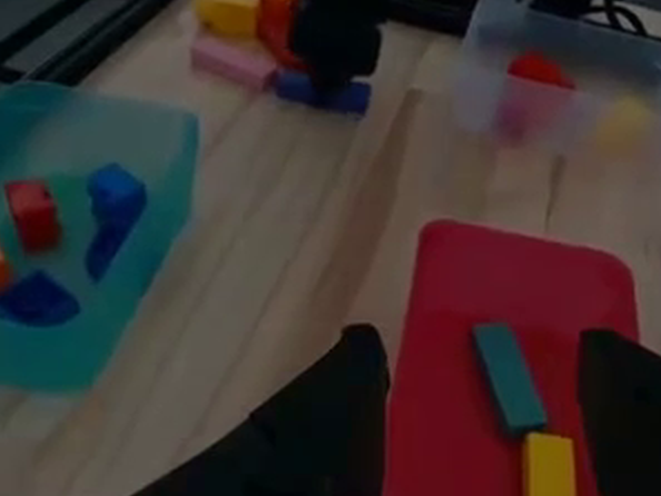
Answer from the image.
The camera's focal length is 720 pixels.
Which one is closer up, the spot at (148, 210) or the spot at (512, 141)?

The spot at (148, 210).

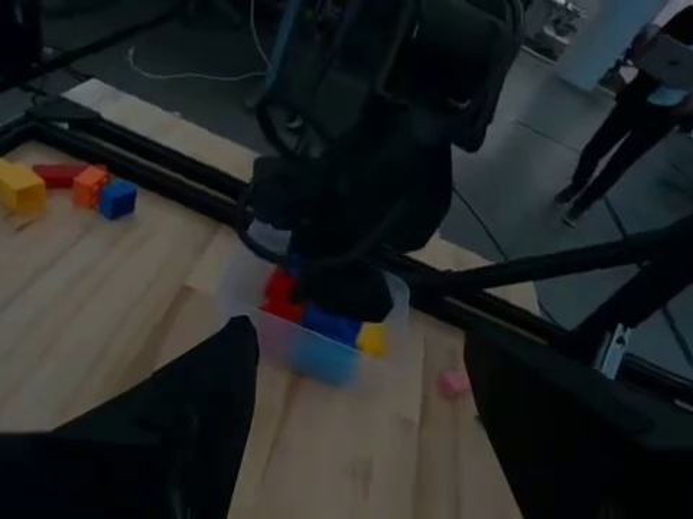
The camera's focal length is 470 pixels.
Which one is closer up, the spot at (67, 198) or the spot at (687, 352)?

The spot at (67, 198).

